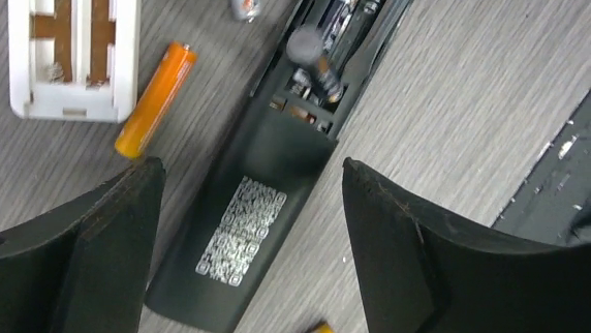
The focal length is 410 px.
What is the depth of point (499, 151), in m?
0.186
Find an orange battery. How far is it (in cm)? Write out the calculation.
Location: (179, 60)
Opposite edges: (125, 155), (187, 45)
Size in the image = sqrt((187 - 125)^2 + (155 - 45)^2) = 126 px
True size: about 4.4 cm
Distance = focal length * true size / size in the image = 410 * 4.4 / 126 = 14.3 cm
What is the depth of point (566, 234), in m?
0.207
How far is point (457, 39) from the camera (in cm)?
16.9
